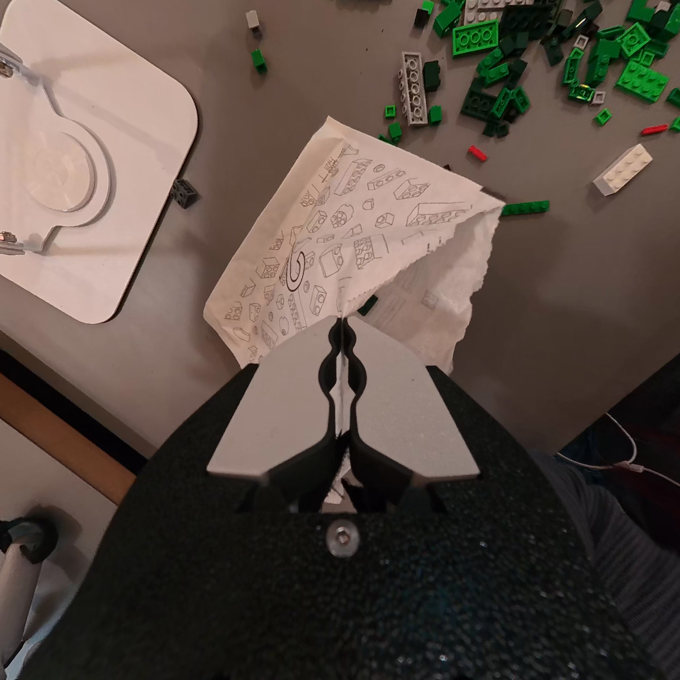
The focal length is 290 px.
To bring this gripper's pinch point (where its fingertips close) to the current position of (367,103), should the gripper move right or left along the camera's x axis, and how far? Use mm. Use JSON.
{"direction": "right", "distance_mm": 21}

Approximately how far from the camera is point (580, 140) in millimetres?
224

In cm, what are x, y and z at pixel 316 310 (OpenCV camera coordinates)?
(-1.3, -1.7, 15.9)

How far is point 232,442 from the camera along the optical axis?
0.070 metres

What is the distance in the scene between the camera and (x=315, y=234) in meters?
0.188

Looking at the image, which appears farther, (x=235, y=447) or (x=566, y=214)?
(x=566, y=214)

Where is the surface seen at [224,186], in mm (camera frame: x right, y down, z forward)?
(-99, -132, 245)

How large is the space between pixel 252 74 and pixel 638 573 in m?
0.448

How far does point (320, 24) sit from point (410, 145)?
0.111 meters

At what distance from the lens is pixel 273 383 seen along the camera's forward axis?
88 millimetres

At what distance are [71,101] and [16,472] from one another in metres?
0.323

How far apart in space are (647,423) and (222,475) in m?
0.367

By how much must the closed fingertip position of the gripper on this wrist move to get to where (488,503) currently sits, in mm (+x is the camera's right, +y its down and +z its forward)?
(30, 43, -85)

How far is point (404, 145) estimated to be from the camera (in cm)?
23.1

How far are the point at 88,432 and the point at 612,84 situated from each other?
555 mm

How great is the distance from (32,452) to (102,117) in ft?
0.960

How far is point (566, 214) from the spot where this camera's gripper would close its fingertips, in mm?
228

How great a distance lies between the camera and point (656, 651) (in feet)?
0.521

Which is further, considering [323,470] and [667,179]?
[667,179]

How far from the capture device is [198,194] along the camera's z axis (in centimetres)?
24.7

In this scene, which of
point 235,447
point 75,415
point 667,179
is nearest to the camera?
point 235,447

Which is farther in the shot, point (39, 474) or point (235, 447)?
point (39, 474)

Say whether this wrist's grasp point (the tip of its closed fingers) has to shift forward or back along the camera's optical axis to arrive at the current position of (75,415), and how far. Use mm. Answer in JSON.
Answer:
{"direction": "forward", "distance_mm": 151}

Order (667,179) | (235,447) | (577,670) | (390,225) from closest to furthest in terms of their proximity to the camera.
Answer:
(577,670), (235,447), (390,225), (667,179)

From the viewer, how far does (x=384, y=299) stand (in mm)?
162

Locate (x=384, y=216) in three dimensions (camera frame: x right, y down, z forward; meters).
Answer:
(0.025, -0.070, 0.160)

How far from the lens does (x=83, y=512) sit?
259 mm
